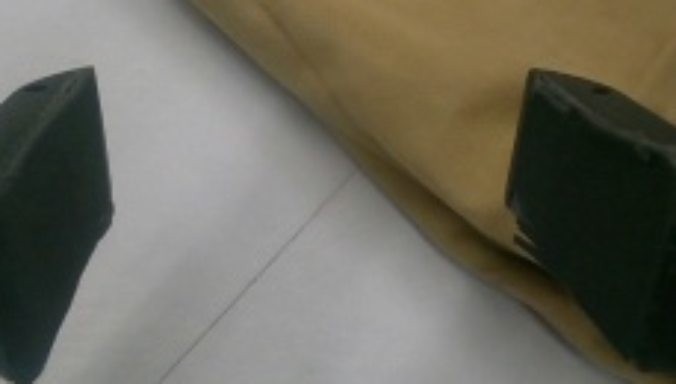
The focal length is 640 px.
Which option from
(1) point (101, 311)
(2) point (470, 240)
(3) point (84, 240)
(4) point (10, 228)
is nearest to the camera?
(4) point (10, 228)

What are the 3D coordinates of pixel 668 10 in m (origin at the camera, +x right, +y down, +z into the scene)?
(0.095, -0.053, 0.196)

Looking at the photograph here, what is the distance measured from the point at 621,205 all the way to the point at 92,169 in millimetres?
79

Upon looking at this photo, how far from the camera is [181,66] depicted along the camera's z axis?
0.550 ft

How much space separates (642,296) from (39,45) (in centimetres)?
14.9

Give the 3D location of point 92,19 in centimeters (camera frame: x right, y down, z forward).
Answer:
(-6.7, -4.7, 16.8)

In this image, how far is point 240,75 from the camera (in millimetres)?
170

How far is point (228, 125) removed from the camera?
0.535ft

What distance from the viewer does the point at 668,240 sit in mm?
83

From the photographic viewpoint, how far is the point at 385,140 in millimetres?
154

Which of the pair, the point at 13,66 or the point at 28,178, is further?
the point at 13,66

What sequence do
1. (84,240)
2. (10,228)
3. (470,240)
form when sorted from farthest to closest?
(470,240), (84,240), (10,228)

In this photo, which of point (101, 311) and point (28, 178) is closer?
point (28, 178)

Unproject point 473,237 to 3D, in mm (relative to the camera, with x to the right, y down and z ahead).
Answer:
(32, 11, 160)

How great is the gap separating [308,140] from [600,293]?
8.8 centimetres

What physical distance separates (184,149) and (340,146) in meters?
0.04

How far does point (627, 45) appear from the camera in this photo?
0.615 ft

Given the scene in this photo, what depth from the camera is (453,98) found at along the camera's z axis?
154 millimetres

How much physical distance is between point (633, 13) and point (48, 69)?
166 mm

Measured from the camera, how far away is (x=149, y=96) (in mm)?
162

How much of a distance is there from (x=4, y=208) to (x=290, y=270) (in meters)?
0.09

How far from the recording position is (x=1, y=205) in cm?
7.2
